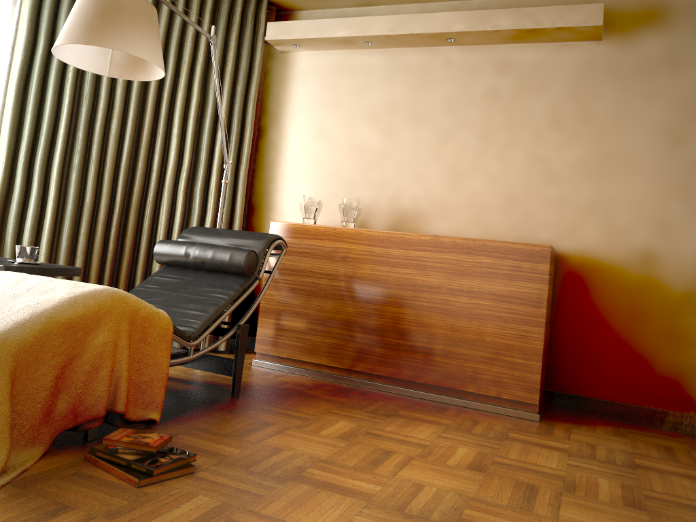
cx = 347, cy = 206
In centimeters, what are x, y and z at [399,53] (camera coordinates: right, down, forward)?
(35, -104, 405)

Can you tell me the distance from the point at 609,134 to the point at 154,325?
271 centimetres

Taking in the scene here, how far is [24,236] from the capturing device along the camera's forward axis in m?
3.59

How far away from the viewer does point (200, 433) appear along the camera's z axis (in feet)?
7.31

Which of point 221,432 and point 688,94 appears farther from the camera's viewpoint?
point 688,94

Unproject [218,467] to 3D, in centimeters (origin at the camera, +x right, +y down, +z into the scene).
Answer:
(-41, 83, 190)

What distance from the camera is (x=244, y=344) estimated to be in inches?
113

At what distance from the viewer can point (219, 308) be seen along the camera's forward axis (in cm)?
275

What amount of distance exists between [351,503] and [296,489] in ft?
0.57

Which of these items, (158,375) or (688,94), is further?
(688,94)

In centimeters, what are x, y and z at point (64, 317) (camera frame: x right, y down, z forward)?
(-89, 35, 189)

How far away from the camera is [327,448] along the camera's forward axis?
2220 millimetres

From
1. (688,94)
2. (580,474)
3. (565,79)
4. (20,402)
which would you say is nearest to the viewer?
(20,402)

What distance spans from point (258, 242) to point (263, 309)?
0.75 m

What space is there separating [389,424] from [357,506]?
3.15ft

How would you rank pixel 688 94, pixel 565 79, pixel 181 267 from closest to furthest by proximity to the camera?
pixel 181 267, pixel 688 94, pixel 565 79

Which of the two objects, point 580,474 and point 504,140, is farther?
point 504,140

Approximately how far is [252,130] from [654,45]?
257cm

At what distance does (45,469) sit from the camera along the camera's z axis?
1.74 m

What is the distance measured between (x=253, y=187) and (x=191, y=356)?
6.44 ft

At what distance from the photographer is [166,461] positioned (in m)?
1.79

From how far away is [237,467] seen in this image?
1930mm

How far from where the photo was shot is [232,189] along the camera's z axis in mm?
4083
